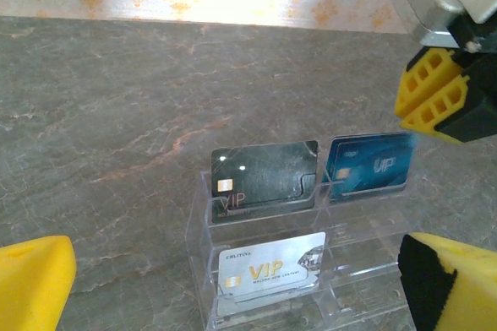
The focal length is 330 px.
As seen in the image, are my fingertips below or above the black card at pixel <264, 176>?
Below
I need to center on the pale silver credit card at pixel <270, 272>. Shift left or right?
Right
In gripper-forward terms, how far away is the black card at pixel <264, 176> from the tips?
13.6cm
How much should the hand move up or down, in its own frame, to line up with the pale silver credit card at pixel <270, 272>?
Down: 12.9cm
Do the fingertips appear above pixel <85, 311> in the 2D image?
Yes
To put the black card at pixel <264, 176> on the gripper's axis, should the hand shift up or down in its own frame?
Down
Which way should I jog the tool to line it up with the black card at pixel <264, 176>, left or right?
Right
